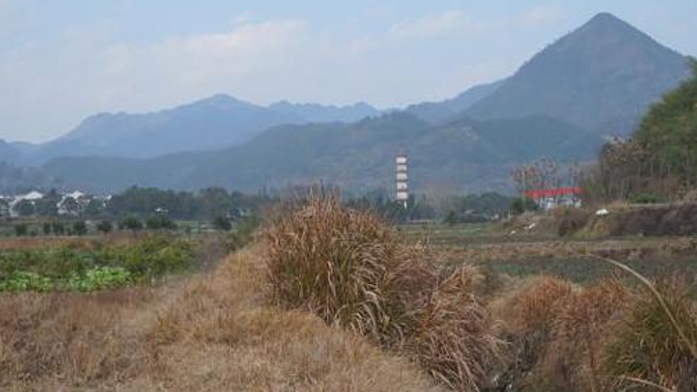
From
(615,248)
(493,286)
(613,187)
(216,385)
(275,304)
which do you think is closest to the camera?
(216,385)

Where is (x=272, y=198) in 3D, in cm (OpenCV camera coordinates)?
(-108, 4, 1210)

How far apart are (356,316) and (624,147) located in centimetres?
5614

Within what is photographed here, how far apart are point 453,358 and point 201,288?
3382 mm

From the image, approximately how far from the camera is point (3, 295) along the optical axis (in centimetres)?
1478

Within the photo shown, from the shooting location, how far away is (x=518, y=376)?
1136 cm

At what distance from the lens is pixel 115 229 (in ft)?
194

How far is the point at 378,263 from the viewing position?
8.69 meters

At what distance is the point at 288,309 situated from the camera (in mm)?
8390

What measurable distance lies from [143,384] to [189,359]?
55cm

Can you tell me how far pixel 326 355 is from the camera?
6.60 metres

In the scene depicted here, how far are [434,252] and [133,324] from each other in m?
3.60

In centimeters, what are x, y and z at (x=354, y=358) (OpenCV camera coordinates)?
(4, 124, 652)

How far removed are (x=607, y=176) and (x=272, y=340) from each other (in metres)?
55.1

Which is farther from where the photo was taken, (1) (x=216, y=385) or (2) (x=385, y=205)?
(2) (x=385, y=205)

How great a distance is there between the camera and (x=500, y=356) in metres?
10.1

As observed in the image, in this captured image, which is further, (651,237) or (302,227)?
(651,237)

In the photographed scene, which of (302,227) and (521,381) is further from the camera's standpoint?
(521,381)

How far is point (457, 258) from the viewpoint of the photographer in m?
11.5

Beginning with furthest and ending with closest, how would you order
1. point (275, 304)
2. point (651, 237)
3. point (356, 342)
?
point (651, 237) → point (275, 304) → point (356, 342)

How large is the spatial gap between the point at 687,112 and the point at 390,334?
55405mm

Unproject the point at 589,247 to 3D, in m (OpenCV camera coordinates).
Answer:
(8.73, 1.86, 30.89)

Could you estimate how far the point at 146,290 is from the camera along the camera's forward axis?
14187 millimetres
